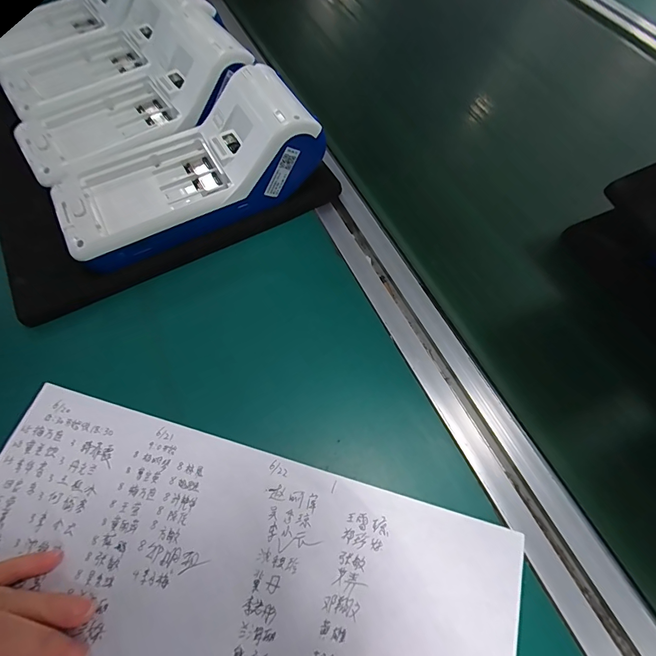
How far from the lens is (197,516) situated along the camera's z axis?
0.205 meters

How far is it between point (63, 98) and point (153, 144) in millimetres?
94

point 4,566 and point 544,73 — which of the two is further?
point 544,73

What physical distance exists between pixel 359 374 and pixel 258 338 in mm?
144

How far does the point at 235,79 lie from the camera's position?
0.269 metres

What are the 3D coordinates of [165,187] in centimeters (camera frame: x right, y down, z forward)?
(-12.3, -10.6, 28.0)

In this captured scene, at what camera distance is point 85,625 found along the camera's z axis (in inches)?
7.21

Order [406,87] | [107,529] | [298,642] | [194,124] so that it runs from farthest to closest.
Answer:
[406,87] → [194,124] → [107,529] → [298,642]

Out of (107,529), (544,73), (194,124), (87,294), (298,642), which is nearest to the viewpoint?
(298,642)

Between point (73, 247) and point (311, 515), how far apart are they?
0.228 m

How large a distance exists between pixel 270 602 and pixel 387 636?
0.197ft

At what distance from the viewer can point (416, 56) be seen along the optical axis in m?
0.702

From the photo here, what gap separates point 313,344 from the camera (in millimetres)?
410

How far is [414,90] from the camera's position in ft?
2.504

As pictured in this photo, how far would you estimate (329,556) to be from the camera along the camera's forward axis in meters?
0.197

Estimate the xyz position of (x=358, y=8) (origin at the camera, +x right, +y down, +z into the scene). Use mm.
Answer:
(45, -463, 538)

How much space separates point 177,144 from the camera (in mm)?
287

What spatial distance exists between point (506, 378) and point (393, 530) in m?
0.120

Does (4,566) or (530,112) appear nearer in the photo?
(4,566)

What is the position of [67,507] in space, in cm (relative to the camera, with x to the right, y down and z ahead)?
(-14.5, 10.0, 20.6)

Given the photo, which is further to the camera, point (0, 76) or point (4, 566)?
point (0, 76)

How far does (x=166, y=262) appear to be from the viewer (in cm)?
27.5

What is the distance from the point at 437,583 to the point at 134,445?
0.184 meters
